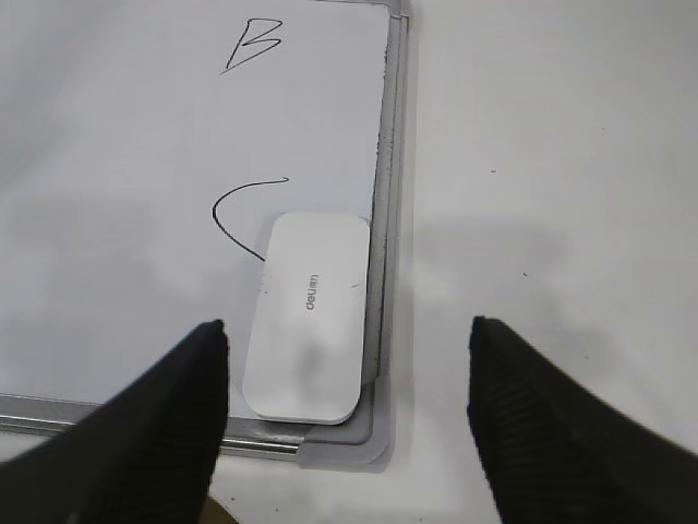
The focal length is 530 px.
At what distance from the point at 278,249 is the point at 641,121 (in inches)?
12.70

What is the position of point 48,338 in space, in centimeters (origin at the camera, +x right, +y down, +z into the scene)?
(-18.1, 5.8, 32.3)

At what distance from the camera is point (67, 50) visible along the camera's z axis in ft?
1.596

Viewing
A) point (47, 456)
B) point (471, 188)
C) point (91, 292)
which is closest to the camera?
point (47, 456)

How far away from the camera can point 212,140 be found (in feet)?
1.378

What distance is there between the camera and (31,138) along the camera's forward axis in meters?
0.421

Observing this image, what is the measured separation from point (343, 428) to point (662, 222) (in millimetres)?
270

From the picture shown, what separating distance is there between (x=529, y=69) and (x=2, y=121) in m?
0.444

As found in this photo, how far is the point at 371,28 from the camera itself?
1.665 feet

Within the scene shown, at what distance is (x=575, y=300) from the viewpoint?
13.59 inches

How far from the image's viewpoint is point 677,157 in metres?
0.419

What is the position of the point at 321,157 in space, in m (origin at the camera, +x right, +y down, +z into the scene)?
(-0.023, -0.064, 0.409)

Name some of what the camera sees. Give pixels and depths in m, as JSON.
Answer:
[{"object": "eraser", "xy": [308, 317], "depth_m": 0.294}]

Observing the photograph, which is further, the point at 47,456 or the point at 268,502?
the point at 268,502

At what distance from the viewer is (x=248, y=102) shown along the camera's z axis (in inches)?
17.59

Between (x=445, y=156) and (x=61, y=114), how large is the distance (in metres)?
0.311

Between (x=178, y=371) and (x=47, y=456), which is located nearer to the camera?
(x=47, y=456)

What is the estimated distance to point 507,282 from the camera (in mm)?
353
